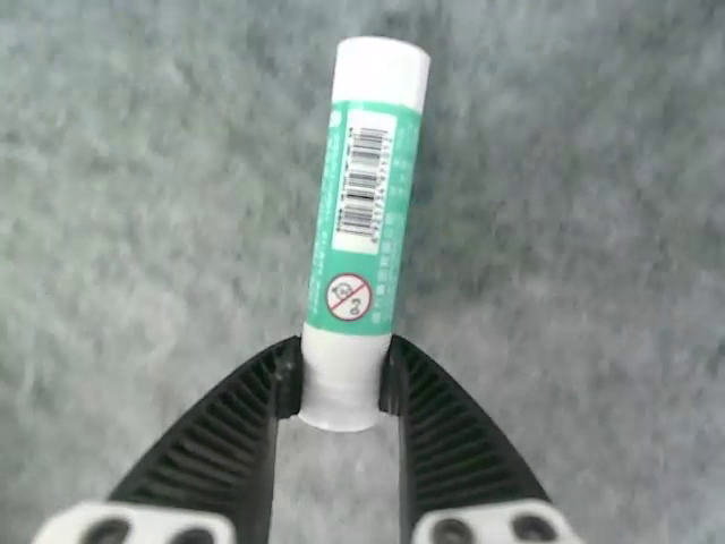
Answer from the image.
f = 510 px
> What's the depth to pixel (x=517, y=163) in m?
Around 0.125 m.
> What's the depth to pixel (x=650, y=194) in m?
Around 0.128 m.
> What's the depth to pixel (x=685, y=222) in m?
Around 0.131 m.
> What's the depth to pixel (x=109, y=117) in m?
Around 0.120 m.
